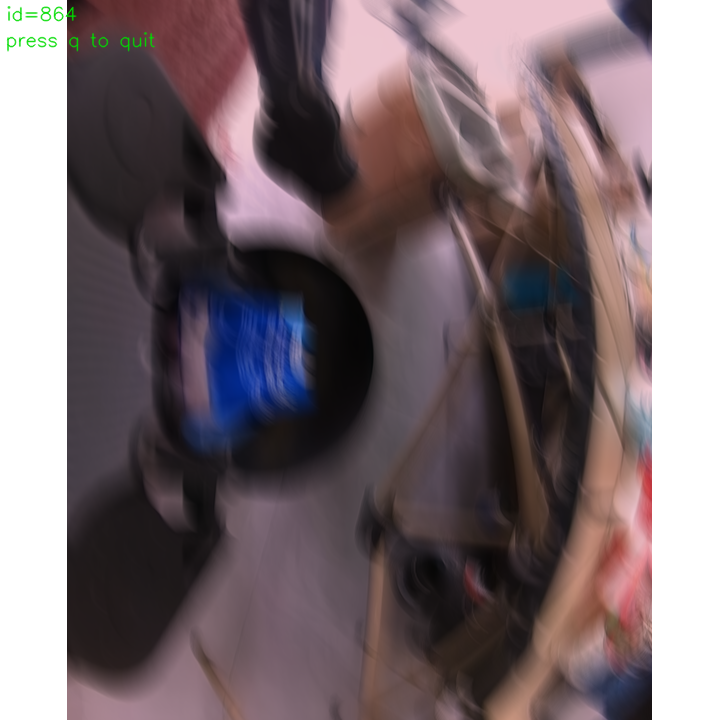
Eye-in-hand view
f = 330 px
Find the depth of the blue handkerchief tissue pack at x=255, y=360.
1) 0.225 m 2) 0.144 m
2)
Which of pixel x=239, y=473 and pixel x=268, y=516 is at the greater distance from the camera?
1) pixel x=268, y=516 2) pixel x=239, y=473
1)
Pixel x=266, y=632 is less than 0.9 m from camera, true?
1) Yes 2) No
1)
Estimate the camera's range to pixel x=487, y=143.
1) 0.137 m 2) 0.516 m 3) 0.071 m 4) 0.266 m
2)
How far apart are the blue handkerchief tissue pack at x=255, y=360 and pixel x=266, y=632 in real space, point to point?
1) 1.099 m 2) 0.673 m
2)
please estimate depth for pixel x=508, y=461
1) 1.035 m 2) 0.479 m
1)
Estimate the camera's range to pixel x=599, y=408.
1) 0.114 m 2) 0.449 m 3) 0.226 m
1)
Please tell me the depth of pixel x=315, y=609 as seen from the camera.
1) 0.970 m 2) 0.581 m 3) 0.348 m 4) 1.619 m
2)
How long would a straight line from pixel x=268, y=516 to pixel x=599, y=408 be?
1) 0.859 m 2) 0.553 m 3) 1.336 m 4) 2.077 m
2)
